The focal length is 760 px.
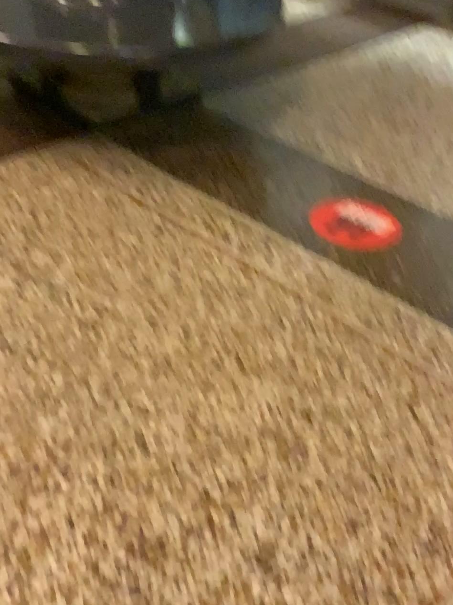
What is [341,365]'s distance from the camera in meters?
1.91

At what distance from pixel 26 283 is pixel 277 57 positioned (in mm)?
2152

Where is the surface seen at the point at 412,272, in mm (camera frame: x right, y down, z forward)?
(557, -91, 2266)

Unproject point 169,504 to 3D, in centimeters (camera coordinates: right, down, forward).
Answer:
(-11, 40, 154)

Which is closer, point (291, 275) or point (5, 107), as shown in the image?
point (291, 275)

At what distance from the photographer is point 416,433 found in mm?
1737

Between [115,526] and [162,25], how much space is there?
1.75 m

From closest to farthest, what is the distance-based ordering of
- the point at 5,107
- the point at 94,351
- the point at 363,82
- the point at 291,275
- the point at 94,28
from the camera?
the point at 94,351, the point at 291,275, the point at 94,28, the point at 5,107, the point at 363,82

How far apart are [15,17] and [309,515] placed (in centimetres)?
190

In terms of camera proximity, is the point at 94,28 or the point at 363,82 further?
the point at 363,82

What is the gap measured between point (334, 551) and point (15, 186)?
1.64 meters

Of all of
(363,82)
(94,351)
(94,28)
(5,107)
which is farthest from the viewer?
(363,82)

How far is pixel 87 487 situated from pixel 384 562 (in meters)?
0.60

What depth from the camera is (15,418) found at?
1702 mm

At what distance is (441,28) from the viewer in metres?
4.31

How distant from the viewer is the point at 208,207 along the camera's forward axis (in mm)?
2507

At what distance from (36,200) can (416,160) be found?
1416 millimetres

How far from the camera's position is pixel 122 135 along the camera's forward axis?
290cm

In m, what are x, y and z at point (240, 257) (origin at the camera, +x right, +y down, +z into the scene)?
(0.04, -0.13, 2.28)

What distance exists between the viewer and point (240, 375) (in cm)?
186

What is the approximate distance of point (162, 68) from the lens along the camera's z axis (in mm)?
2510

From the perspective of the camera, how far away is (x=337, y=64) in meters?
3.74

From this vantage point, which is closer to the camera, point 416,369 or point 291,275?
point 416,369
